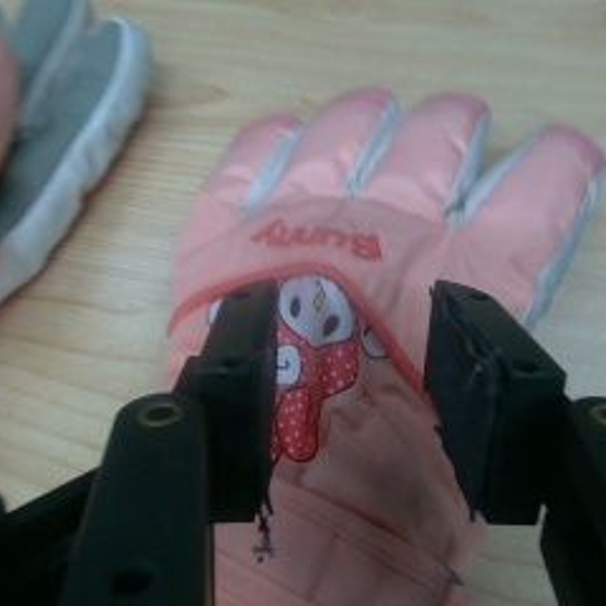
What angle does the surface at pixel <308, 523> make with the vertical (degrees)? 83 deg
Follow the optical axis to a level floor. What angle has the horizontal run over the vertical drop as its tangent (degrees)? 25 deg
